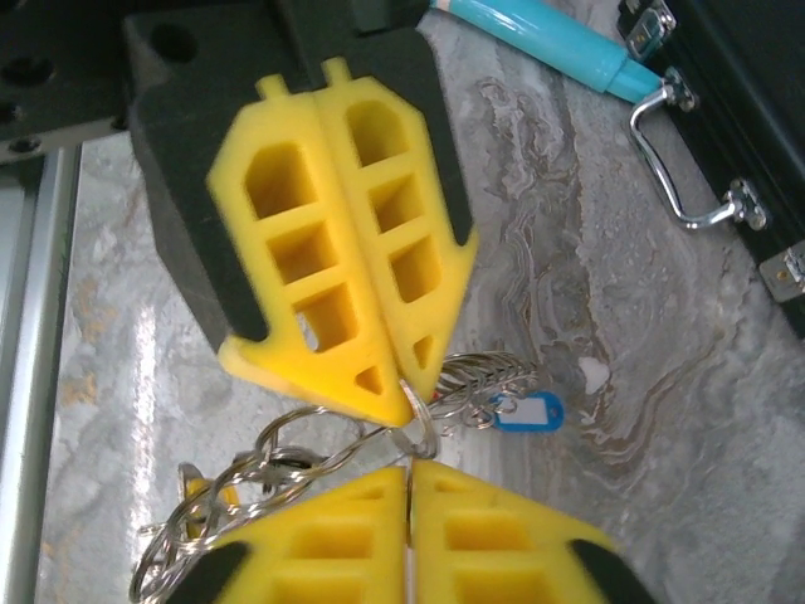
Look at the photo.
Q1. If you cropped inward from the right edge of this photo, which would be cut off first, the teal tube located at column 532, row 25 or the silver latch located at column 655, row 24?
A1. the silver latch

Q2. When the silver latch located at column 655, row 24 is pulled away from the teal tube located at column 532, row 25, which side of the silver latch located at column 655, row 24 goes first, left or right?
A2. right

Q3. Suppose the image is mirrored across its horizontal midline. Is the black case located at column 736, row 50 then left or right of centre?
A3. right

